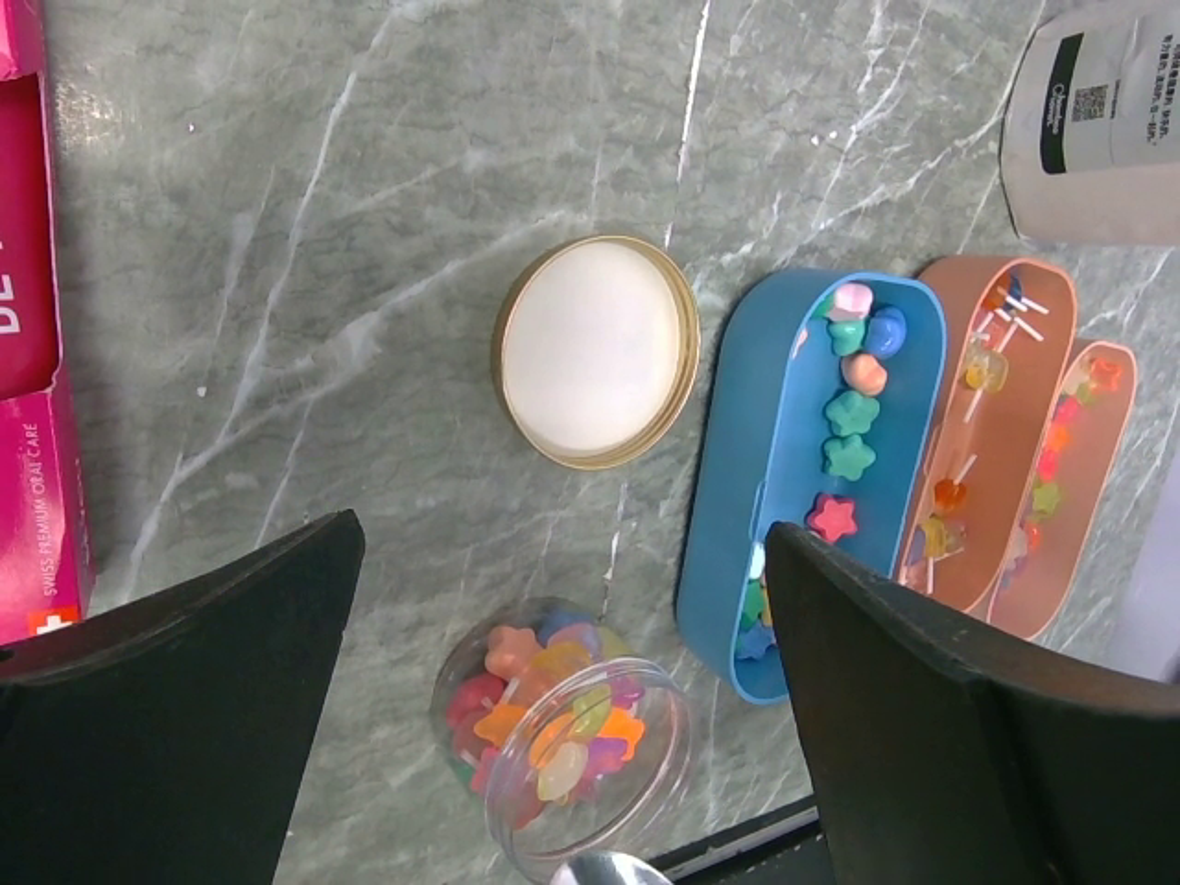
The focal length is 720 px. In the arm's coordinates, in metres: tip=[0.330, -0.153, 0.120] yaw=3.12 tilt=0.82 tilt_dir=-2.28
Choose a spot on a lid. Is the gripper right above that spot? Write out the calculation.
Lid: at (600, 327)
Going straight down, the gripper lands at: (386, 424)
Gap right in the image ≈ 0.079 m
Gap up in the image ≈ 0.027 m
Image right, in the arm's axes = (cos(yaw), sin(yaw)) = (cos(3.12), sin(3.12)) = (-1.000, 0.022)
Image up, in the arm's axes = (-sin(yaw), cos(yaw)) = (-0.022, -1.000)
Move = gap right × image right + gap up × image up = 0.079 × (-1.000, 0.022) + 0.027 × (-0.022, -1.000) = (-0.080, -0.025) m
Goal = tip + move = (0.330, -0.153) + (-0.080, -0.025) = (0.250, -0.178) m
Length of the move = √((-0.080)² + (-0.025)²) = 0.084 m
Lined up (within 0.02 m)? 0.084 ≥ 0.02, so no
